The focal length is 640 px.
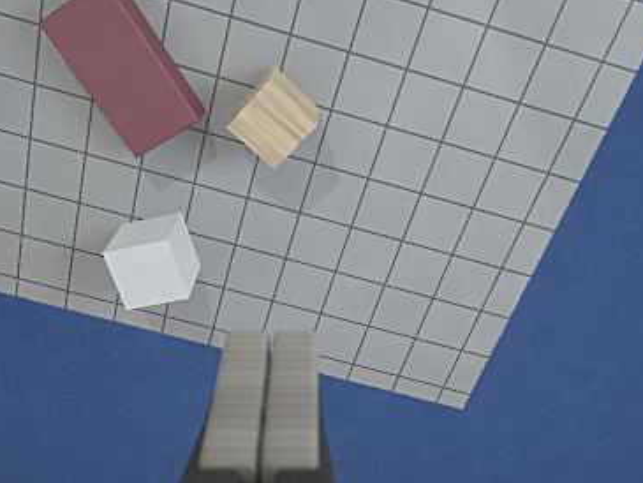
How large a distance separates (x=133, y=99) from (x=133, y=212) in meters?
0.076

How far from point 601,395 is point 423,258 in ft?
4.661

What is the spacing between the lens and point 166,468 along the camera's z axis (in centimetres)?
173.6

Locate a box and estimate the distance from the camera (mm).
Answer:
[124, 66], 313 mm

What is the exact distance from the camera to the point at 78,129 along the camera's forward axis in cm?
35.0

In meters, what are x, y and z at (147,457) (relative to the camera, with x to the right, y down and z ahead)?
(-0.475, 0.588, 1.720)

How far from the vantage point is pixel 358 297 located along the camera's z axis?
1.296 ft

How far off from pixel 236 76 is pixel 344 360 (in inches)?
7.57

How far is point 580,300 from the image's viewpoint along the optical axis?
1.480 metres

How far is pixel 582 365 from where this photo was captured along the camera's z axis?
1.560m

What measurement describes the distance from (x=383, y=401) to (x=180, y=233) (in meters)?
1.342

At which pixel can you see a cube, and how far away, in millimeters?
[273, 118], 314 millimeters

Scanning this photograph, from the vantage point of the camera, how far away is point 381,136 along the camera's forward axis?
1.148 ft

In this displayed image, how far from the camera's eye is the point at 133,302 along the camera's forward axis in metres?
0.355

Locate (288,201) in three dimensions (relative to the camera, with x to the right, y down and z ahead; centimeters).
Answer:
(-1.9, -2.3, 36.7)

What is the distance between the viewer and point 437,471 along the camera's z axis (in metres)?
1.722
